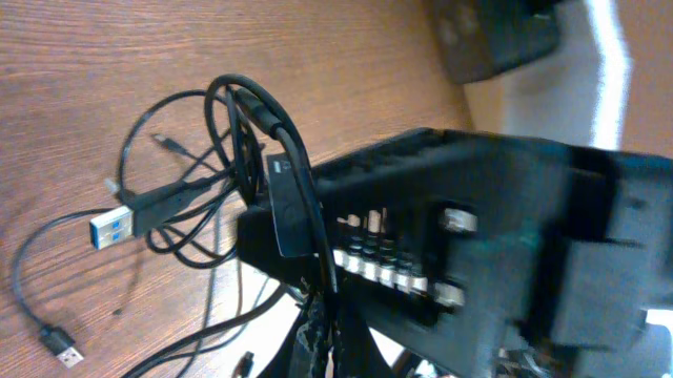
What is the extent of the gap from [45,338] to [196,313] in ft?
0.351

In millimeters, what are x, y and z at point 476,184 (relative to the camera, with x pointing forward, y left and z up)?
(80, -33, 1)

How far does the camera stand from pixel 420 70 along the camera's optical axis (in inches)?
26.79

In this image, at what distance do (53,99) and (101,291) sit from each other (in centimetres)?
15.4

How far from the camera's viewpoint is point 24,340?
232mm

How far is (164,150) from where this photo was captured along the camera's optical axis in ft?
1.030

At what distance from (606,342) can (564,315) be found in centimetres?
1.2

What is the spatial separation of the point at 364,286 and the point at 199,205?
0.271 metres

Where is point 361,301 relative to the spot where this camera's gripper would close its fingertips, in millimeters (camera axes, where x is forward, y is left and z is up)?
(2, -8, 2)

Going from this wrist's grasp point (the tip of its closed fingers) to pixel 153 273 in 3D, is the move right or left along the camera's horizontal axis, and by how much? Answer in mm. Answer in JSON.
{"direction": "left", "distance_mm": 158}

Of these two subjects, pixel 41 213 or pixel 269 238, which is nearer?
pixel 269 238

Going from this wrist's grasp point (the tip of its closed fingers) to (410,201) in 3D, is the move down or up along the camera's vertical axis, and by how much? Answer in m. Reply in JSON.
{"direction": "up", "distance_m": 0.031}

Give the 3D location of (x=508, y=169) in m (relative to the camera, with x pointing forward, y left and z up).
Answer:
(0.077, -0.039, 0.005)

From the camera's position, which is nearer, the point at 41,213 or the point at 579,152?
the point at 579,152

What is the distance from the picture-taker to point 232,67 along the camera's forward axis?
377 millimetres

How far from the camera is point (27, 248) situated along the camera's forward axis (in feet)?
0.785

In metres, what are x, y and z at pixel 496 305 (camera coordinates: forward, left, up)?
(0.084, -0.039, -0.028)

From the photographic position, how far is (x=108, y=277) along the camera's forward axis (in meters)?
0.270

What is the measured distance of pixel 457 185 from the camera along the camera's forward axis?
0.270 ft

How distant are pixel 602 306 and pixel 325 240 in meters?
0.069

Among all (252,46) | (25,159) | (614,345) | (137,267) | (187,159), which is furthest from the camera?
(252,46)

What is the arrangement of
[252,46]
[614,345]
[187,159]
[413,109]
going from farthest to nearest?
[413,109]
[252,46]
[187,159]
[614,345]

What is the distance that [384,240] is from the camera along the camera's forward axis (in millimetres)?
94

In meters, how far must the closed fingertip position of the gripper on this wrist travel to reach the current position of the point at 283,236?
0.025

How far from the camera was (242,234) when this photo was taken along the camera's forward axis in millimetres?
103

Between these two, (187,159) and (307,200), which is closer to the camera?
(307,200)
